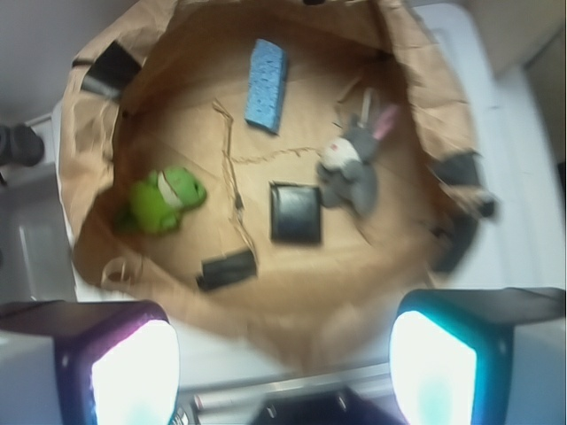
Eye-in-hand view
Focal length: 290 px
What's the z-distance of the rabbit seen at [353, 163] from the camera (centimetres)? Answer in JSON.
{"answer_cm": 20.4}
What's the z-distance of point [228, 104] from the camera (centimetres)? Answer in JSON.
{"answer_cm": 26.5}
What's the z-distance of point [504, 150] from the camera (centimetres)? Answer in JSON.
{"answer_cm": 23.8}
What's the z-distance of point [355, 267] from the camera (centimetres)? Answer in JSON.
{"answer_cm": 24.1}
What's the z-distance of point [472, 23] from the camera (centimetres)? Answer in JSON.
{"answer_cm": 24.1}
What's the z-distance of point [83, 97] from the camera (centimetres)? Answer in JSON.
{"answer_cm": 16.9}
